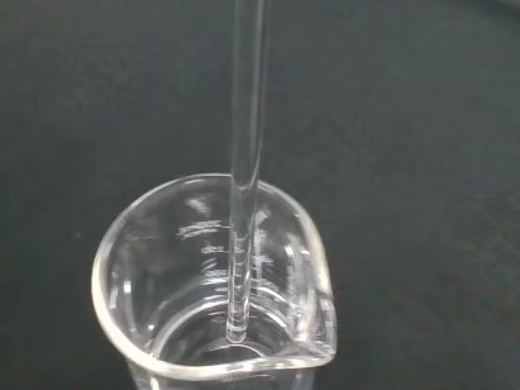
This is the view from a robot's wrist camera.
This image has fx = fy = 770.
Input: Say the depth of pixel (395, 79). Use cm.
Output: 39.8
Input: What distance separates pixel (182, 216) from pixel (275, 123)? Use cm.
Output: 14.1
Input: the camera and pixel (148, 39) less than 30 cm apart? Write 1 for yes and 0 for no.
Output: 0
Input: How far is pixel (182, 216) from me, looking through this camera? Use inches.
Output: 9.9
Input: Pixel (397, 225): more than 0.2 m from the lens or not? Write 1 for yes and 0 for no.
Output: 1
